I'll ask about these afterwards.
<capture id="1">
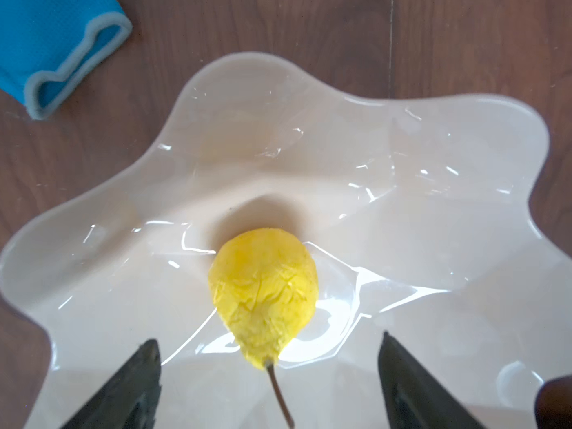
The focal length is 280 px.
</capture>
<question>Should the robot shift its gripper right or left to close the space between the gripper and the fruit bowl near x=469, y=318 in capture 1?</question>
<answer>right</answer>
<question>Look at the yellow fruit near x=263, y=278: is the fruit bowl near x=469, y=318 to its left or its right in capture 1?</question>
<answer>right</answer>
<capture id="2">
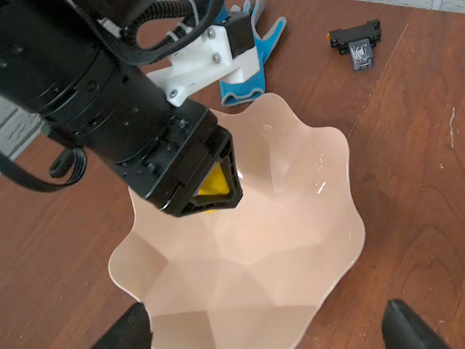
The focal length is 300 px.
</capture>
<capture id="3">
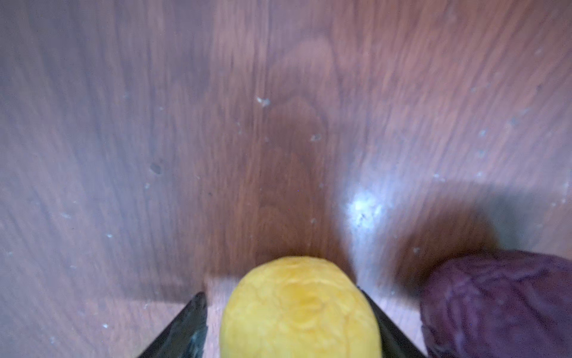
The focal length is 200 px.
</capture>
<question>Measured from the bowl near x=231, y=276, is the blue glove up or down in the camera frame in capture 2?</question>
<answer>up</answer>
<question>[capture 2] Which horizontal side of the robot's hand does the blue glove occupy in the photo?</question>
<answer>left</answer>
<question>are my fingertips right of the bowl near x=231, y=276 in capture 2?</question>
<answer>yep</answer>
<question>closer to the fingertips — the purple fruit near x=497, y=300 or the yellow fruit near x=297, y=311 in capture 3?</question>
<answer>the yellow fruit</answer>
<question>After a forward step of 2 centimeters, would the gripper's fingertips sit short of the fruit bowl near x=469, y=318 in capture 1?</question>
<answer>yep</answer>
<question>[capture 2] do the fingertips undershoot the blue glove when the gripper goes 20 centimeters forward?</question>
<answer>yep</answer>
